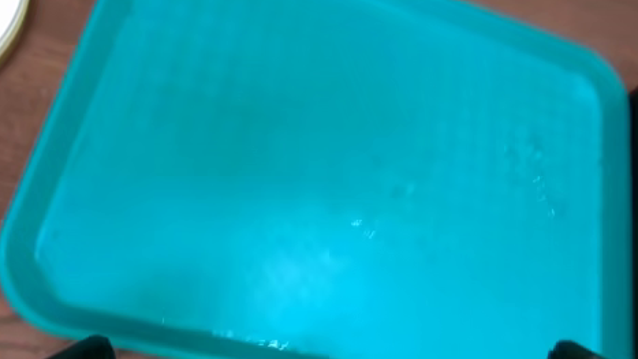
the spot at pixel (63, 275) vs the spot at pixel (607, 343) nearer camera: The spot at pixel (63, 275)
deeper object, the spot at pixel (302, 144) vs the spot at pixel (34, 152): The spot at pixel (302, 144)
farther from camera (the spot at pixel (191, 333) vs the spot at pixel (428, 175)): The spot at pixel (428, 175)
camera range to the spot at pixel (118, 122): 28 cm
Distance (the spot at pixel (607, 343), the spot at pixel (34, 152)): 40 cm
